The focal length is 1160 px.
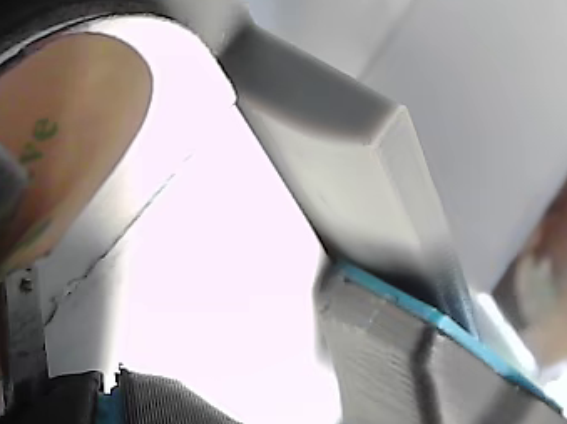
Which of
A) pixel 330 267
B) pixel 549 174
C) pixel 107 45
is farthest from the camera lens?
pixel 549 174

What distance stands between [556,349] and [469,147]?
4.20 inches

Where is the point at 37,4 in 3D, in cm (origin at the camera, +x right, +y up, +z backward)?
(-2.2, 1.9, -10.3)

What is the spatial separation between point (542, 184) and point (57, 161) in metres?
0.25

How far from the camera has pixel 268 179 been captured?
0.474ft

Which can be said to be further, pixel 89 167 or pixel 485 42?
pixel 485 42

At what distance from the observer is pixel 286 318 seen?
0.17 m

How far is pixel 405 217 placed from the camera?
14.3 cm

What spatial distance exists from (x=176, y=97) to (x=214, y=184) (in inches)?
0.72

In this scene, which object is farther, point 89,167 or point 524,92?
point 524,92

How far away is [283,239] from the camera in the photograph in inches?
6.14

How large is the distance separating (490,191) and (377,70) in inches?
2.22

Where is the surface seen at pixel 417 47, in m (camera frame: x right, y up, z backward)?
(0.043, 0.053, -0.367)

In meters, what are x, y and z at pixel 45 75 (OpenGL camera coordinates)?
(-0.021, 0.012, -0.101)

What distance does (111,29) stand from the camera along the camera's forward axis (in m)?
0.10

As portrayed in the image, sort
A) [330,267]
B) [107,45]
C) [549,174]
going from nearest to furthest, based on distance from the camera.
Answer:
[107,45]
[330,267]
[549,174]

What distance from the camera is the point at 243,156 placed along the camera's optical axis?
0.14 metres

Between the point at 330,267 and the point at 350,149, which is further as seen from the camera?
the point at 330,267

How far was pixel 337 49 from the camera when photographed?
350 mm

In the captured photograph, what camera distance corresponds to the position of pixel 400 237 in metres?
0.15

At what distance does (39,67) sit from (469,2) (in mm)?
284

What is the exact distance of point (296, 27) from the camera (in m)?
0.33

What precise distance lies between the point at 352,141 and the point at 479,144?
0.23 metres
